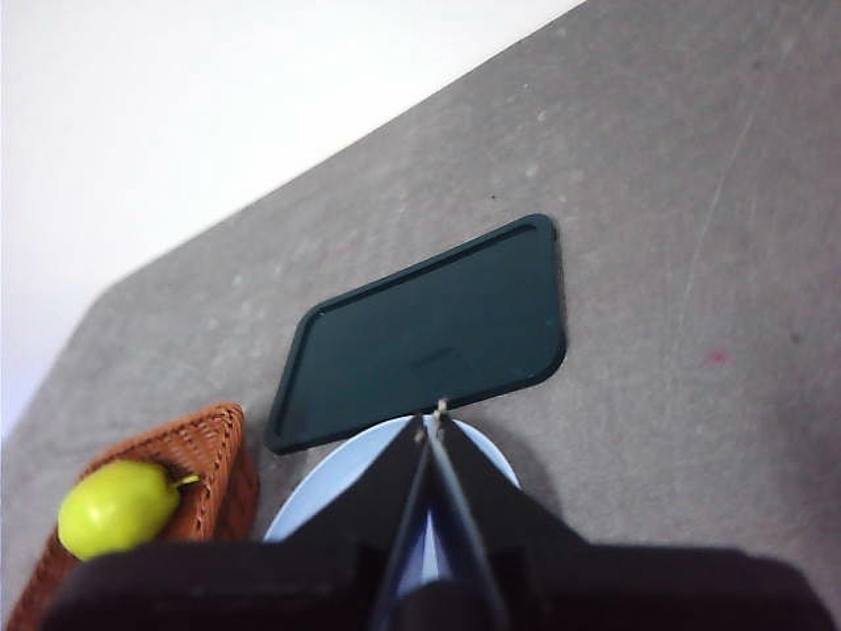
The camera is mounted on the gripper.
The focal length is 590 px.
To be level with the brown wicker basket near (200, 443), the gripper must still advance 30.5 centimeters.
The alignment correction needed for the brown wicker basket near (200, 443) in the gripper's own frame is 18.6 centimeters to the left and 19.9 centimeters down.
